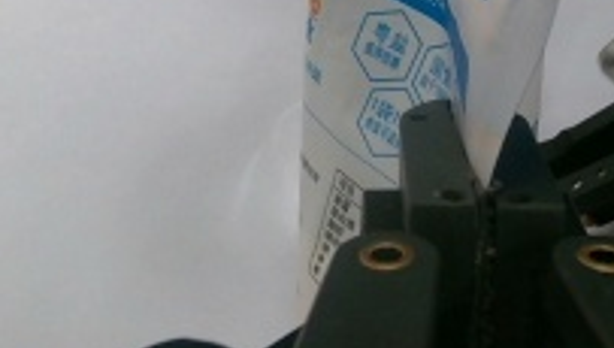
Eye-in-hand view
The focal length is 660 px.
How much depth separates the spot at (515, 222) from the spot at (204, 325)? roughly 195 millimetres
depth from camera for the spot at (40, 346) roughly 276 millimetres
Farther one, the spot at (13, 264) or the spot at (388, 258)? the spot at (13, 264)
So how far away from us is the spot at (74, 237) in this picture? roughly 307 millimetres
